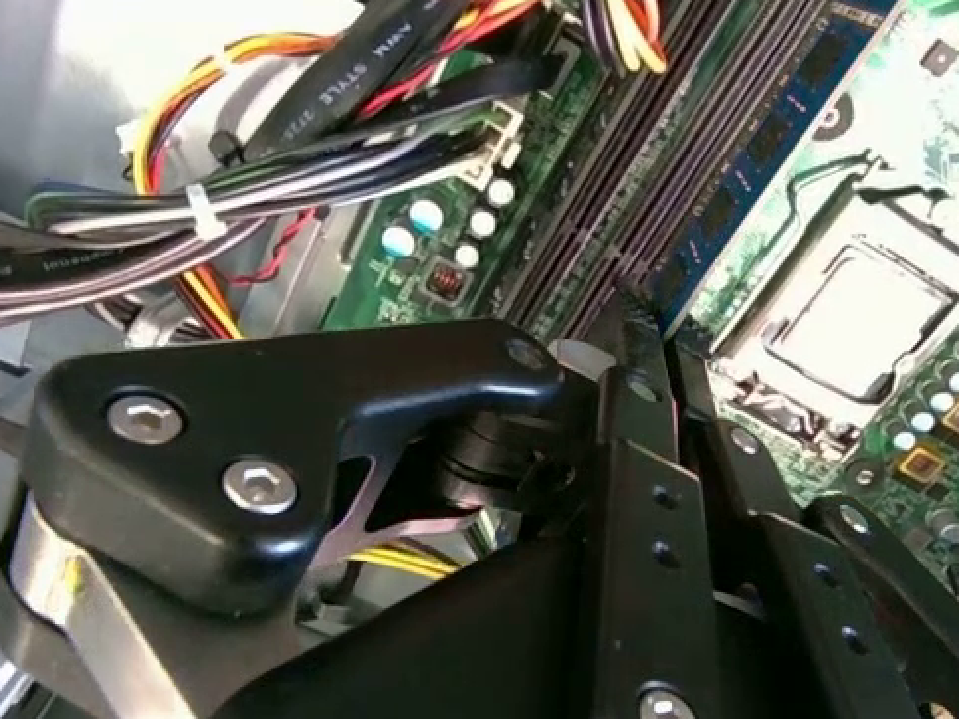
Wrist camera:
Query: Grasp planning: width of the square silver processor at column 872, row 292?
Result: 5.4 cm
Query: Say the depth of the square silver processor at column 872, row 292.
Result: 19.5 cm
